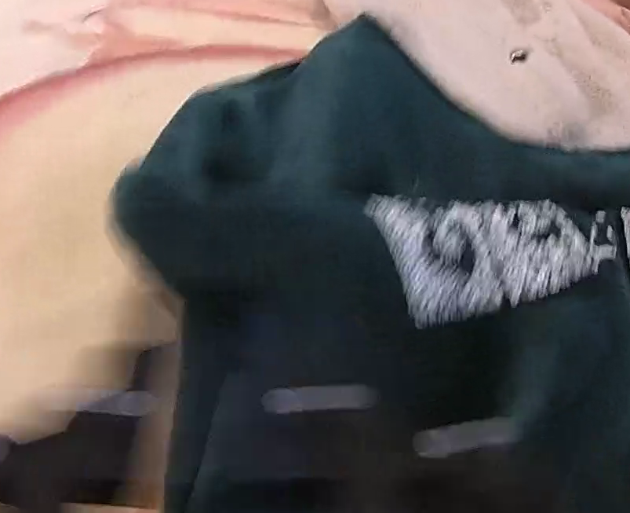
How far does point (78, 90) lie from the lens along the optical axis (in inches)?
8.33

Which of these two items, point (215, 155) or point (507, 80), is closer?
point (215, 155)

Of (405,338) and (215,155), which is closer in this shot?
(405,338)

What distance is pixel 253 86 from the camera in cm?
19.9

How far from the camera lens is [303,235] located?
0.448 ft

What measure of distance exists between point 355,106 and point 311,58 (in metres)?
0.041

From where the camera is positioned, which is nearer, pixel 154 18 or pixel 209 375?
pixel 209 375

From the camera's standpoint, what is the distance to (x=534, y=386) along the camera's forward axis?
0.140 metres

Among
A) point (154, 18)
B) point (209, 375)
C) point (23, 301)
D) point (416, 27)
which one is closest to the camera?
point (209, 375)

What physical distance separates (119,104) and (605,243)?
0.780ft

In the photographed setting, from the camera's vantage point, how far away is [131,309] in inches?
6.46

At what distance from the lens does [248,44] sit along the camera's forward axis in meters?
0.290

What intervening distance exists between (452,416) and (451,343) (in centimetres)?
2.2

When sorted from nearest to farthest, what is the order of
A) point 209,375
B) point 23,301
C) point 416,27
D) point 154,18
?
point 209,375 < point 23,301 < point 416,27 < point 154,18

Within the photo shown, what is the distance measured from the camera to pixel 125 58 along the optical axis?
0.248 metres

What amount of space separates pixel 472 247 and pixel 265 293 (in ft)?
0.237

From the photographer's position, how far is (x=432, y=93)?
0.690 feet

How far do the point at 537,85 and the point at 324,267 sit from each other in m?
0.175

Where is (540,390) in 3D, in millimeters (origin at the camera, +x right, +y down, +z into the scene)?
(73, 44, 139)

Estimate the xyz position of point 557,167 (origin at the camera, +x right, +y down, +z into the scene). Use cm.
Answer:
(12.1, -3.8, 21.5)

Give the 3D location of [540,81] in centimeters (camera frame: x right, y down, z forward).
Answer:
(12.6, -8.7, 23.0)

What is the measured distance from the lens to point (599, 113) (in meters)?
0.238
